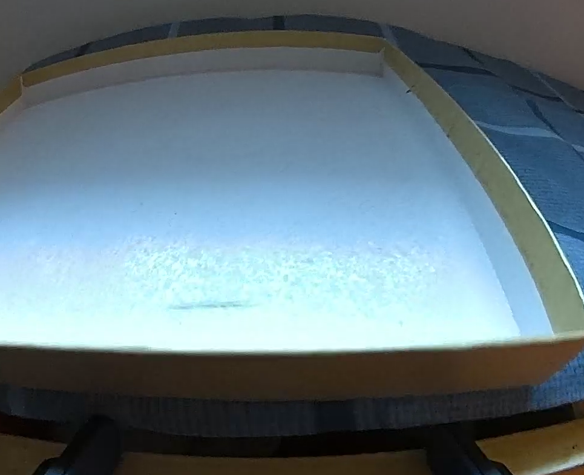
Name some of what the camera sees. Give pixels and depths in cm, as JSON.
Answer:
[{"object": "shallow cardboard box lid", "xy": [209, 375], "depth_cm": 7.1}, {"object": "shallow tan box lid", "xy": [517, 211], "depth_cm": 11.7}]

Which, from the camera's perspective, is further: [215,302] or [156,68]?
[156,68]

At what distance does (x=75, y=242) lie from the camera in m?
0.127

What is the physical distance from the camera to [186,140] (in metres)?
0.177

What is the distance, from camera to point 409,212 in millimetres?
139

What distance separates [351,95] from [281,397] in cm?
19.2

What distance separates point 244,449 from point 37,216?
0.135 meters

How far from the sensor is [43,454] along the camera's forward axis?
82mm

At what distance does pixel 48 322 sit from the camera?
0.326 feet

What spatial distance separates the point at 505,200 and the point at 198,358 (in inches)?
4.86

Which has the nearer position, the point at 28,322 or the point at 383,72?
the point at 28,322

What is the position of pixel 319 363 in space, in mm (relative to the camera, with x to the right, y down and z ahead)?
(6, 25, 69)

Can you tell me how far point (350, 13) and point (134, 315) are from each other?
376 millimetres

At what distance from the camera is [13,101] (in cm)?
23.2

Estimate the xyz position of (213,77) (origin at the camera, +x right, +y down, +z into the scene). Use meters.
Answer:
(-0.053, -0.115, 0.241)

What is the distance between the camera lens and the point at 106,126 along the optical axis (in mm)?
196

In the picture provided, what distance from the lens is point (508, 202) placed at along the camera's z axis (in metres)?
0.124

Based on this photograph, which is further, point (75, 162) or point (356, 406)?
point (75, 162)
